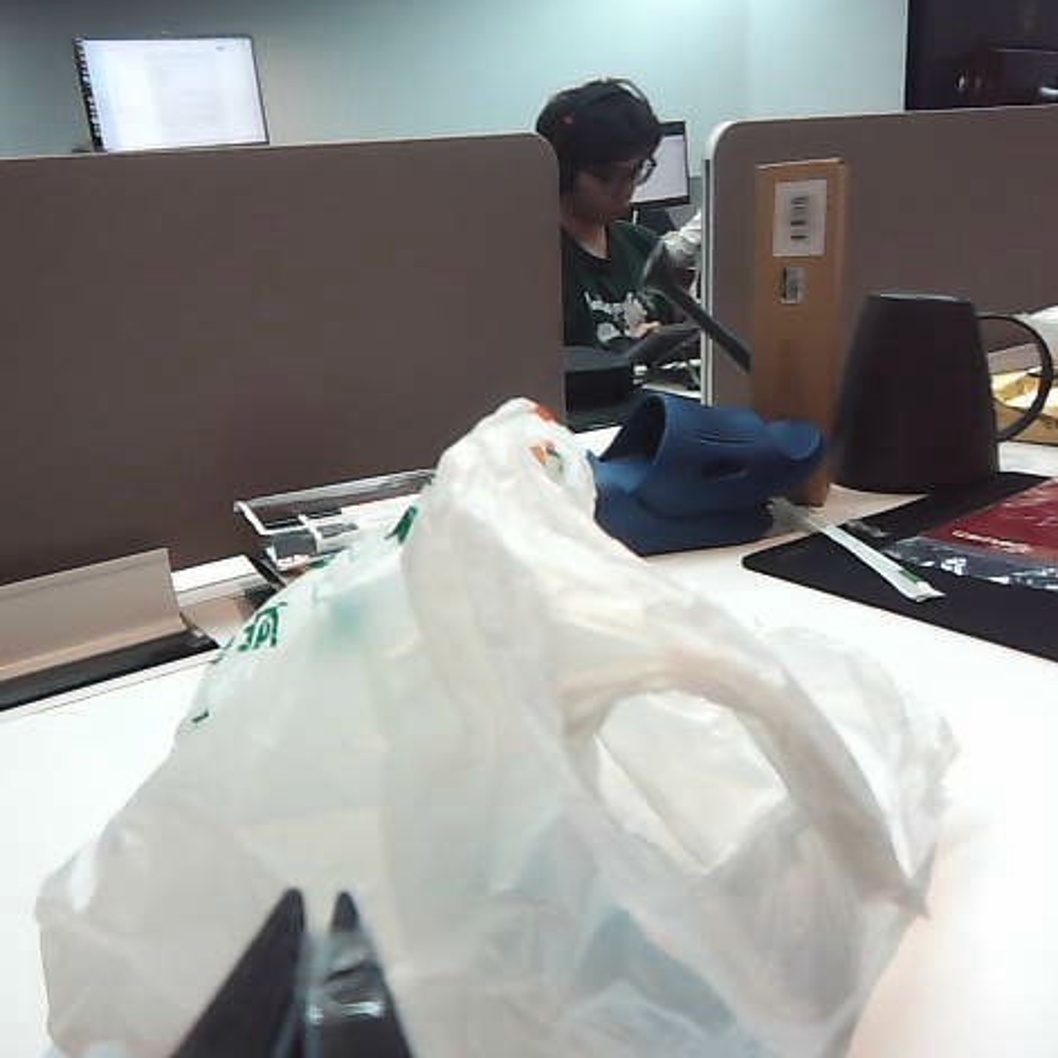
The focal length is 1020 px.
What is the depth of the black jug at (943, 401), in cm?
89.3
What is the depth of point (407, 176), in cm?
85.4
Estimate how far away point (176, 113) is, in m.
3.682
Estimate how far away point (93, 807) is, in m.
0.534
